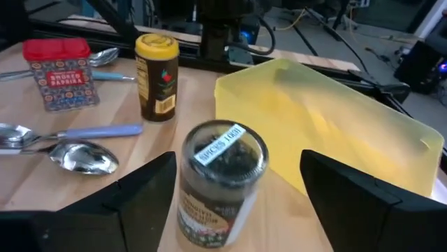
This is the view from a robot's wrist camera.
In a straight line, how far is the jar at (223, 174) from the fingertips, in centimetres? 2.7 centimetres
